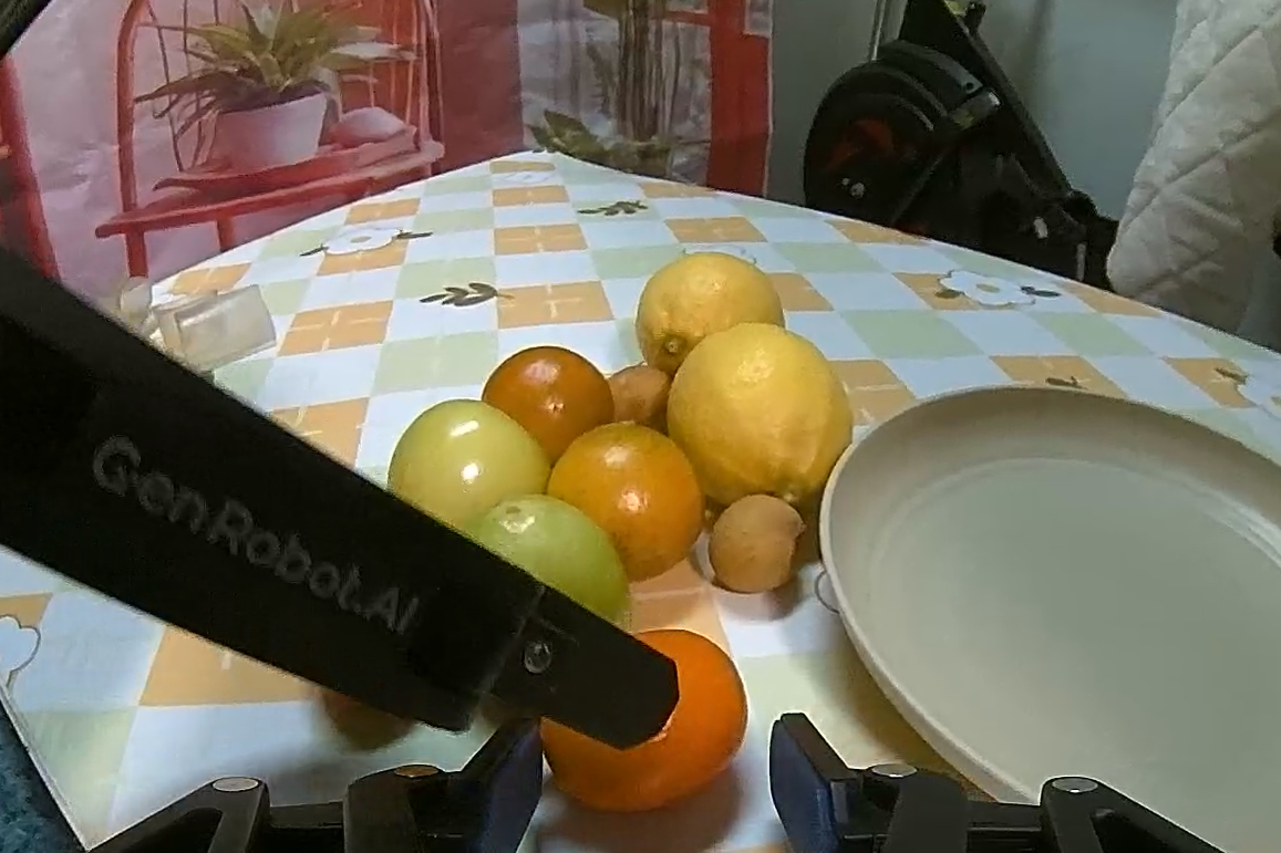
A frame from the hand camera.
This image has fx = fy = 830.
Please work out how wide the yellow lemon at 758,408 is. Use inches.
2.2 in
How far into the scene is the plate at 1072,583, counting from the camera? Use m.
0.225 m
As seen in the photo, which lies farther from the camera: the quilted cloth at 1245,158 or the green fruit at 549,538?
The quilted cloth
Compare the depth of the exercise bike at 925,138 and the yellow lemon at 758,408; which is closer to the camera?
The yellow lemon
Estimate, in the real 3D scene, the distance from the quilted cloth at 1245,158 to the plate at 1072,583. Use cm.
65.3 cm
